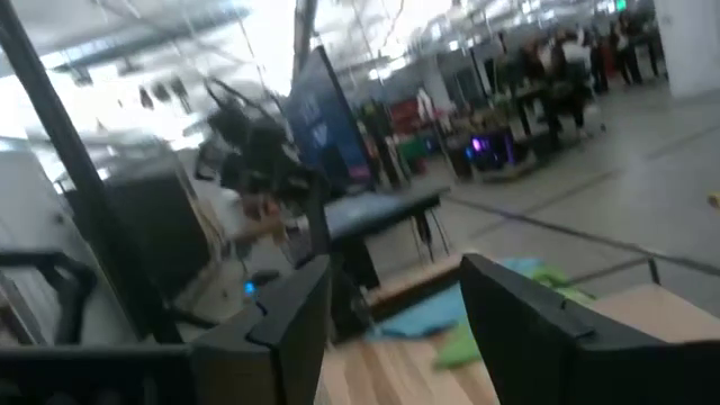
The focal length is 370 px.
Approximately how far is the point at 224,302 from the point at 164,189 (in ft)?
5.842

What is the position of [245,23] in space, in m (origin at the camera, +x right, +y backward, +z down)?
(-1.389, -4.363, -2.189)

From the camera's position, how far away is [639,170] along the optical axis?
352.1 centimetres

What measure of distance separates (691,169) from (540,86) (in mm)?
2343

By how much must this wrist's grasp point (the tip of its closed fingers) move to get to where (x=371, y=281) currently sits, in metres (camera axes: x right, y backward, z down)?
(0.024, -1.127, 0.239)

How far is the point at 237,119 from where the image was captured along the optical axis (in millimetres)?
601

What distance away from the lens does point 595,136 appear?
16.764 ft

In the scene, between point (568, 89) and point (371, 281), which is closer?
point (371, 281)

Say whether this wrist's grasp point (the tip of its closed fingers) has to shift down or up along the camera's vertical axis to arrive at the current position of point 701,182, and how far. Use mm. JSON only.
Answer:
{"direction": "up", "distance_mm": 194}

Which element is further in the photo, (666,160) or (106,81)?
(106,81)

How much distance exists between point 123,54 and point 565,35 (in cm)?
563.8

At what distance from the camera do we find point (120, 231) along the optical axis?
29.48 inches

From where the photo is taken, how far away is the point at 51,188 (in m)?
3.991

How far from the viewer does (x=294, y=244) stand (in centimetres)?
151.5

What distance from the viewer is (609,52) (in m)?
5.179

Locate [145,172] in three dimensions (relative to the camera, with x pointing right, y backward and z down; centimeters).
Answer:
(-271.1, -456.4, -41.1)

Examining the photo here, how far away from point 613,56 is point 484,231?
376.1 cm

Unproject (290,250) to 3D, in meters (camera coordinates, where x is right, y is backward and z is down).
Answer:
(-0.281, -1.459, 0.179)

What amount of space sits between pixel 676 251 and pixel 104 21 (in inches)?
205.44

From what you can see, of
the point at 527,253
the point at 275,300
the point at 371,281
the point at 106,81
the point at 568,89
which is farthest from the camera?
the point at 568,89

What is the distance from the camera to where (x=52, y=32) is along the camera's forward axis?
344.8cm

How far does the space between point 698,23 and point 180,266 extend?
7120 millimetres

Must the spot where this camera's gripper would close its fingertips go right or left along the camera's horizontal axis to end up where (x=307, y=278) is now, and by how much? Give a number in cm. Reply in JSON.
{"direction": "left", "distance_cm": 2.3}

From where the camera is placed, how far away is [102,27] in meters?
3.707

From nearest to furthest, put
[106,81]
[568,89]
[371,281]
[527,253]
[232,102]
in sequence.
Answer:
[232,102] → [371,281] → [527,253] → [106,81] → [568,89]

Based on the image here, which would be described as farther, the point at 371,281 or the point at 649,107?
the point at 649,107

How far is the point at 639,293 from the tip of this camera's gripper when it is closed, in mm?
436
